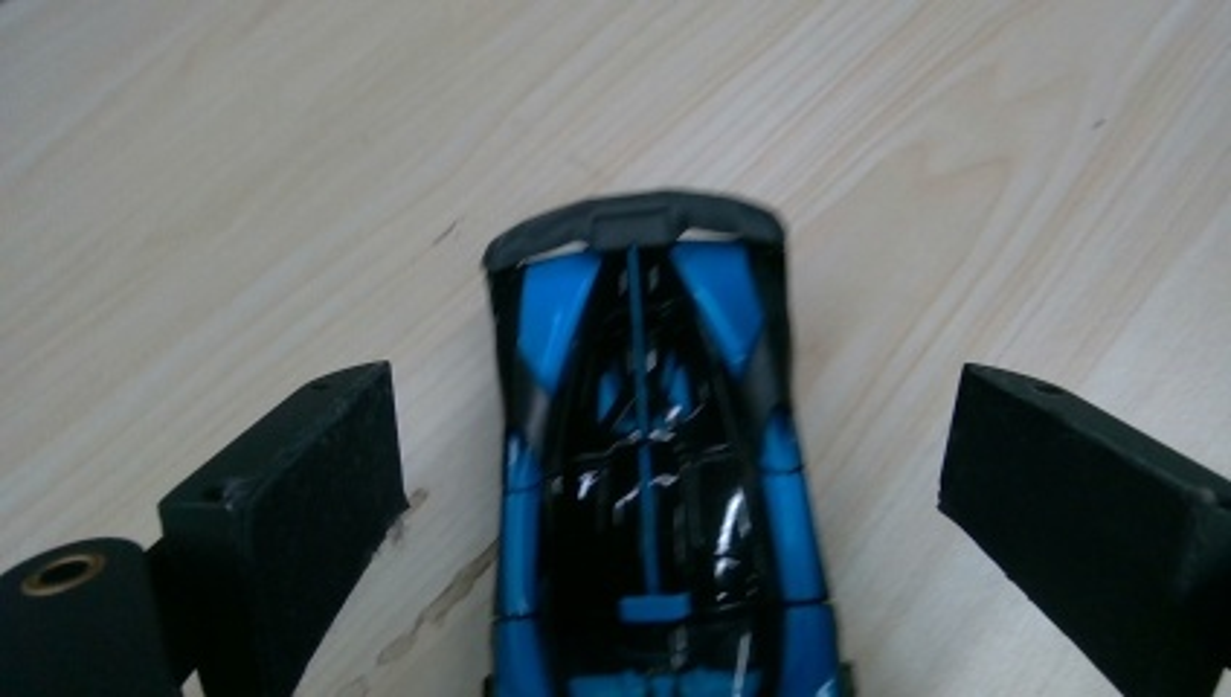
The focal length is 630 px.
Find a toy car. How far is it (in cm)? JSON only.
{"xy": [663, 593], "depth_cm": 11.1}
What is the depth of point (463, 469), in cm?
16.0
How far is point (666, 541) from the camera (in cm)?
11.4
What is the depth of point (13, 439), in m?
0.182
